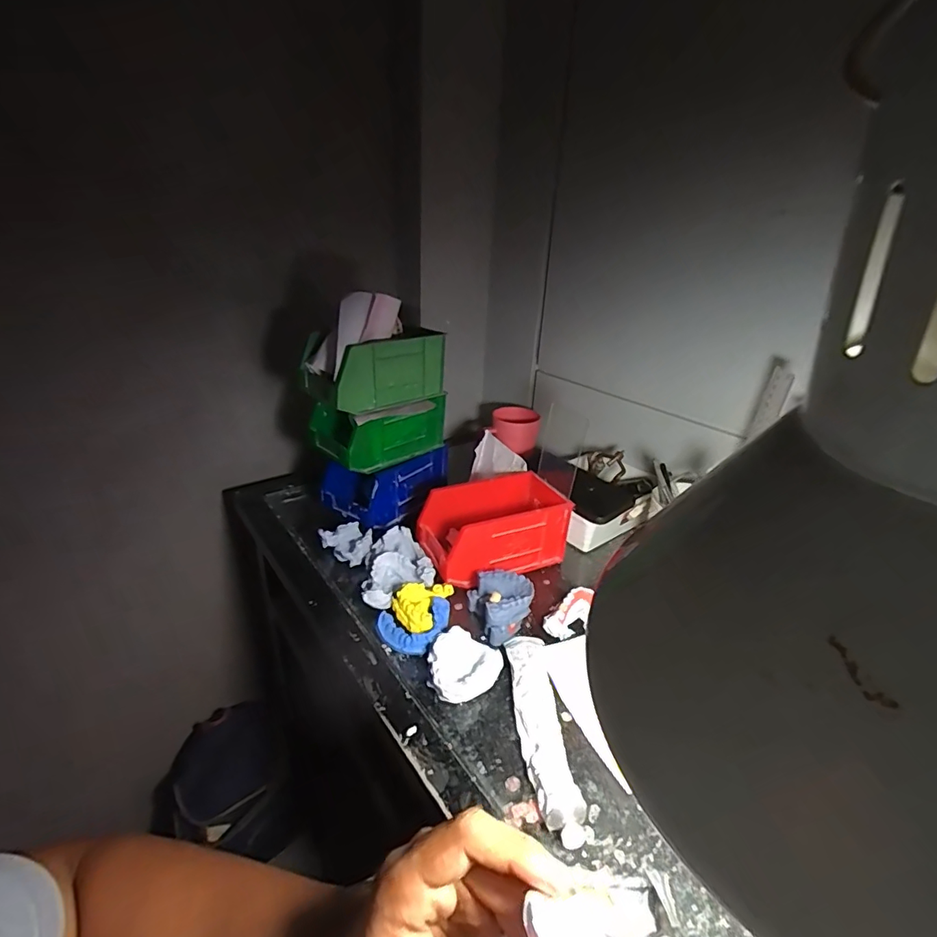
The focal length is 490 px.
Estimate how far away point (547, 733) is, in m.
0.404
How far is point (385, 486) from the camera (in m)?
0.682
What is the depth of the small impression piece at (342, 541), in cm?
62.4
